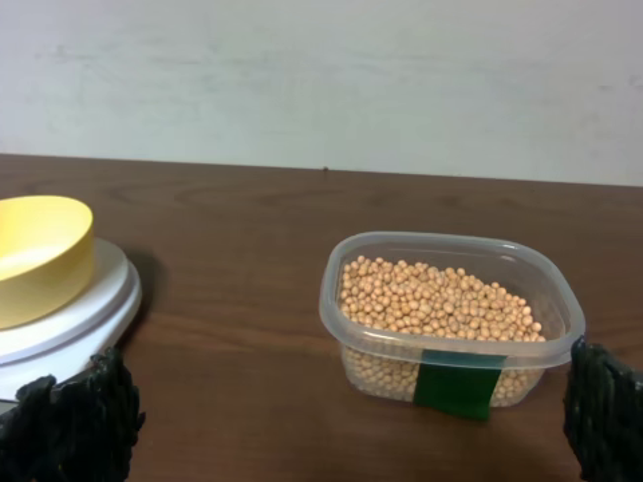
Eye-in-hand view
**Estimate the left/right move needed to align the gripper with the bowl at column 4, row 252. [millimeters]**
262 mm to the left

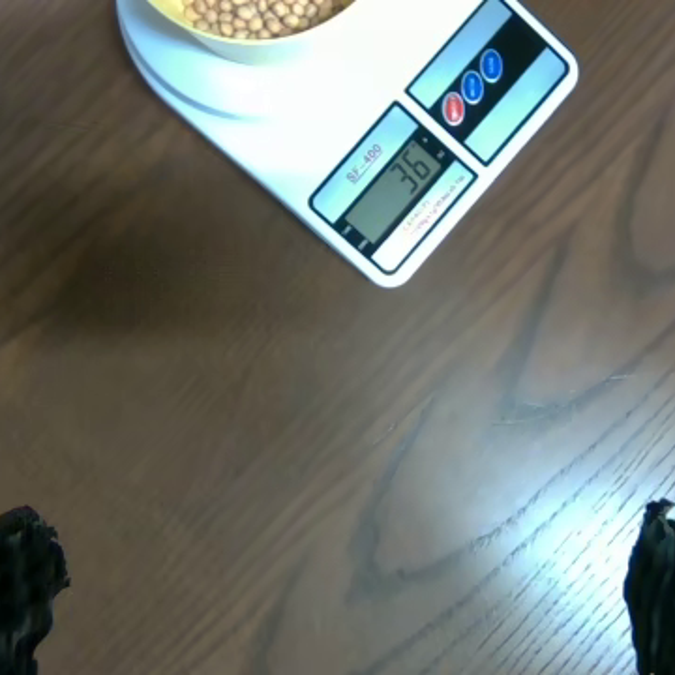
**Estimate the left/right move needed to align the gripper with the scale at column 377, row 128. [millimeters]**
15 mm to the right

